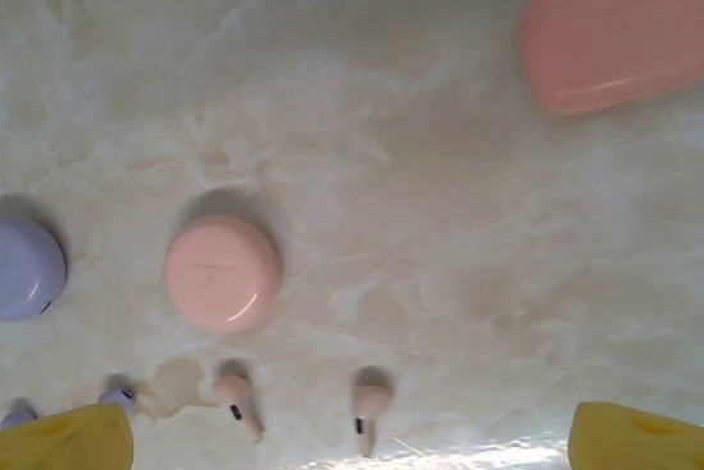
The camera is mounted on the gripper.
**With sorted(objs, key=lambda o: -o.x), would the salmon oblong case seen at (623, 29) appear after or before a detection at the image's centre column?**
before

**For someone behind the camera facing the same way, is the round pink case seen at (222, 271) on their left-hand side?**
yes

